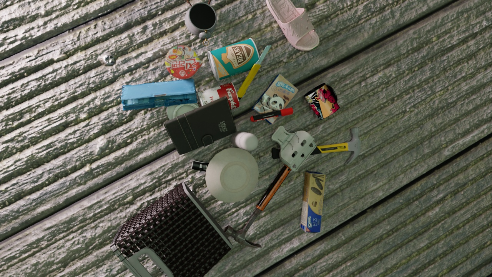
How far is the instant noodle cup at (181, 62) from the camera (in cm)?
110.9
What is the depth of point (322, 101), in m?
1.175
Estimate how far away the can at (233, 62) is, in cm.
114.1
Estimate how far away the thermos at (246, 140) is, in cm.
109.4
